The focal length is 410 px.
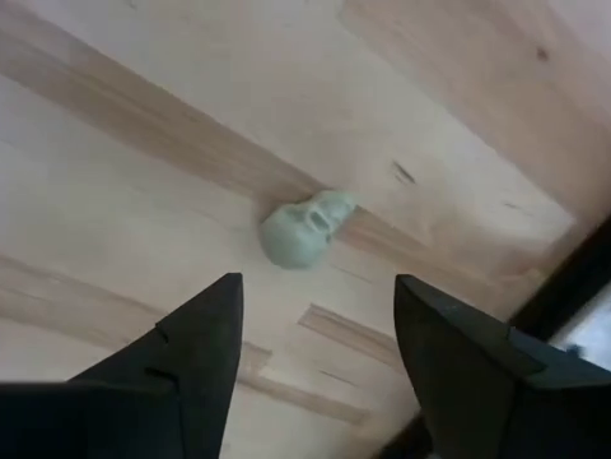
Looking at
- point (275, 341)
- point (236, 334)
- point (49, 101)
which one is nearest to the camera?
point (236, 334)

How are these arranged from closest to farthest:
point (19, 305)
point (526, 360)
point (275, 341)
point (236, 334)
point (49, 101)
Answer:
point (526, 360)
point (236, 334)
point (49, 101)
point (19, 305)
point (275, 341)

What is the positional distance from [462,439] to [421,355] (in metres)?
0.019

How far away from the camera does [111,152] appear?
0.406ft

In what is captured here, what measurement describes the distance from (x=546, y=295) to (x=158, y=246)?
0.559 feet

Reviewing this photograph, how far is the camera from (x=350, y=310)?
6.90 inches

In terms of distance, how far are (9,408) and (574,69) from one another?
18.0 cm

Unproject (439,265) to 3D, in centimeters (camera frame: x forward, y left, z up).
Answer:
(17.5, -5.6, -1.5)

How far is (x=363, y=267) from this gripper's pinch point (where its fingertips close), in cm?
5.9

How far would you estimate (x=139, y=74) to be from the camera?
0.116 m

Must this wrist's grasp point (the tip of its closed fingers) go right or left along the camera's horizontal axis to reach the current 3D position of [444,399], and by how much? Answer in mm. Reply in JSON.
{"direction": "right", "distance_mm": 21}

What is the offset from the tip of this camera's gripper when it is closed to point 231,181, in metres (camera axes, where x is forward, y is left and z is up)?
(0.028, 0.031, 0.034)

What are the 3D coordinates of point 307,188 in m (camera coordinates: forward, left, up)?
(0.145, 0.000, 0.014)

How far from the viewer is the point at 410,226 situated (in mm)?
162

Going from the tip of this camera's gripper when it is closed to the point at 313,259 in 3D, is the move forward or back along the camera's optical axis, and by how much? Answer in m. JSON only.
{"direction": "forward", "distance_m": 0.037}

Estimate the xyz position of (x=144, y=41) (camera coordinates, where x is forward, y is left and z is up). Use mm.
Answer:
(112, 45, 52)

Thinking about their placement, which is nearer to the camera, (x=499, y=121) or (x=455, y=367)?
(x=455, y=367)

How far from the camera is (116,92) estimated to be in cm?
11.7

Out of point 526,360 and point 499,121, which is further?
point 499,121

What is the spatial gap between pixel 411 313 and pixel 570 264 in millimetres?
133

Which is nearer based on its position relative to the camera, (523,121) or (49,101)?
(49,101)

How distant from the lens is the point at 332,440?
21.3 cm

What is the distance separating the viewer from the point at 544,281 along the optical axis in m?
0.193

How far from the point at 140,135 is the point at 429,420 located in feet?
0.357

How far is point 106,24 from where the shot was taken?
10.8cm

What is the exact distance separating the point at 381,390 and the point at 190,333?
0.156 metres

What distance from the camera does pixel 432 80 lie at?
0.451ft
